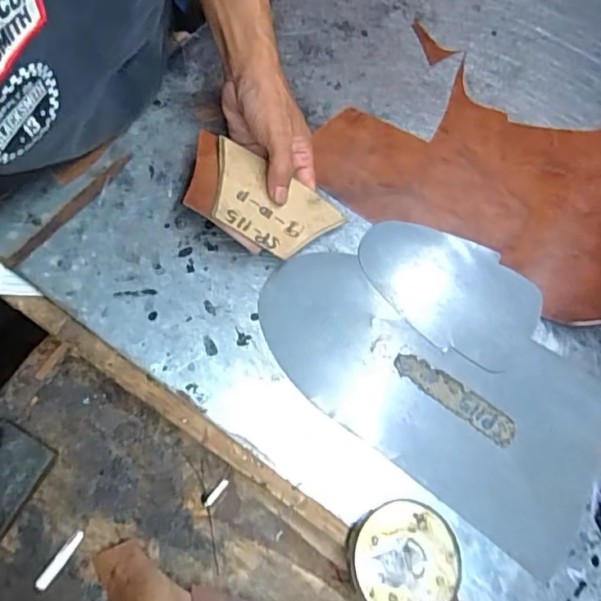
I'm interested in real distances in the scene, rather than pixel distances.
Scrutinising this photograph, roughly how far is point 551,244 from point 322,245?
21.4cm

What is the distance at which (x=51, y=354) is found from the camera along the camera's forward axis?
1.510 feet

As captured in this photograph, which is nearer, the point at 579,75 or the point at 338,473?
the point at 338,473

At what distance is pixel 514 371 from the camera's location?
0.464m

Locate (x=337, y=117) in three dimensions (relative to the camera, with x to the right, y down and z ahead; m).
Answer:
(0.037, -0.185, 0.534)

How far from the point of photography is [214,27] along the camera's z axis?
449mm

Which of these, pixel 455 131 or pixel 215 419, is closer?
pixel 215 419

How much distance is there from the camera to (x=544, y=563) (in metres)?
0.420

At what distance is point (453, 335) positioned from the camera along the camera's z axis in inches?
18.48

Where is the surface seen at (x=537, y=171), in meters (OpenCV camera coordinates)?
(0.236, -0.130, 0.532)

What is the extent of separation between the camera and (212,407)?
432mm

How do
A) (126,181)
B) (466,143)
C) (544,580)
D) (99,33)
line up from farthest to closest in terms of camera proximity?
(466,143), (126,181), (544,580), (99,33)

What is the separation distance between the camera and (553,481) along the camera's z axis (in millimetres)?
440

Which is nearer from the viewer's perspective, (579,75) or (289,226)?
(289,226)

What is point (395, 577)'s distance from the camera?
0.385 meters

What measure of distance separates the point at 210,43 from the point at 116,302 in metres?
0.288

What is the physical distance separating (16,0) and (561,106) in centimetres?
53.0

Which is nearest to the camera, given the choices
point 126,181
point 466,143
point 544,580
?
point 544,580

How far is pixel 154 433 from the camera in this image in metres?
0.446

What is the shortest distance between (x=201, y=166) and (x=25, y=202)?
0.153m

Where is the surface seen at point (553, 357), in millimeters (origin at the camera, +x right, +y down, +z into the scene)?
(220, 47, 473)

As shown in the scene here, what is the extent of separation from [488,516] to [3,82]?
1.405 ft

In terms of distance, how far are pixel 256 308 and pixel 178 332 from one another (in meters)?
0.067
